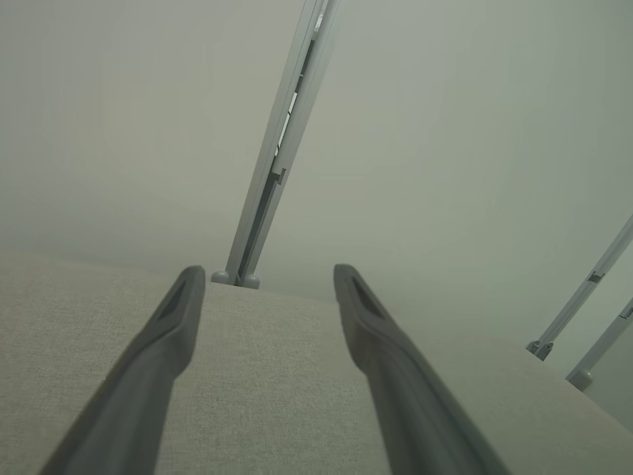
is the spot at column 221, row 120 closer than 90 cm to the camera
Yes.
distance camera the spot at column 494, row 359
54.2 cm, roughly.
How much distance separates the camera from the spot at column 339, row 213?
The camera is 76.0 cm from the spot at column 339, row 213.
What's the distance from my viewpoint to the spot at column 22, row 332?
The depth is 23.3 cm.
If I drew a straight line from the spot at column 494, row 359 to the spot at column 221, row 120, how long would it be?
The distance is about 62.3 cm.
How far apart, point to point, are the spot at column 604, row 178 and the spot at column 339, row 213?
Best guess: 73.1 cm.
checking depth order, the spot at column 169, row 21 or the spot at column 604, row 178 nearer the camera?
The nearer one is the spot at column 169, row 21.
